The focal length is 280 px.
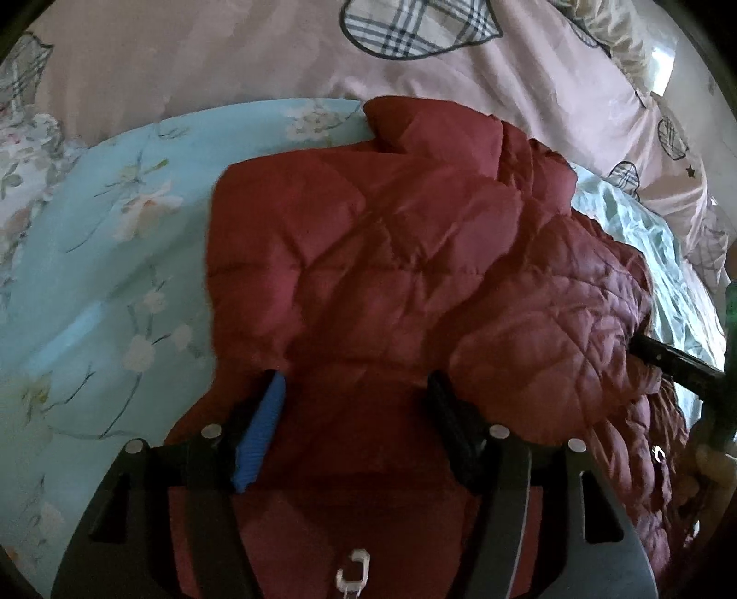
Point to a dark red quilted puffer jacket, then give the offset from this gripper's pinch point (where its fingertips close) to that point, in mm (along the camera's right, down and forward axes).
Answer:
(392,240), offset (17, -64, 0)

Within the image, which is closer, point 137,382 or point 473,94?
point 137,382

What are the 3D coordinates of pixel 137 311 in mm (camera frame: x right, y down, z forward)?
(-168, 7, 171)

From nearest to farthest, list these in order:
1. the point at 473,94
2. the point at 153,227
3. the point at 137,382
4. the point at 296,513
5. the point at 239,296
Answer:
1. the point at 296,513
2. the point at 239,296
3. the point at 137,382
4. the point at 153,227
5. the point at 473,94

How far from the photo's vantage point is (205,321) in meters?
0.181

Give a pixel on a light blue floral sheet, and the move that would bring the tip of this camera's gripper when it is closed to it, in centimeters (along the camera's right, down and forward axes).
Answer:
(115, 276), offset (-20.1, -5.7, 4.4)

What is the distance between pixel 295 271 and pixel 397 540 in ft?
0.402

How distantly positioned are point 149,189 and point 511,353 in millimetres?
316

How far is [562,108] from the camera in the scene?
0.265 meters

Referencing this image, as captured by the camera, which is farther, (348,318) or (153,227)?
(153,227)

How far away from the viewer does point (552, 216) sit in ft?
0.492

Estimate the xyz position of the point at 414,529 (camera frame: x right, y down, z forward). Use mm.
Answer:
(23, 87, 81)

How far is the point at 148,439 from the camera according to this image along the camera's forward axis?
0.436 feet

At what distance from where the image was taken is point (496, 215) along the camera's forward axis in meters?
0.139

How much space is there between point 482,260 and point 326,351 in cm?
8.9

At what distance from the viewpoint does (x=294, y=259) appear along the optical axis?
0.417ft

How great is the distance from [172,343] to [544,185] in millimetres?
369

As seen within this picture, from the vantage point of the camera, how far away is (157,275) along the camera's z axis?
0.612 ft

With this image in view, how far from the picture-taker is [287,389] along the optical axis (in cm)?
10.9
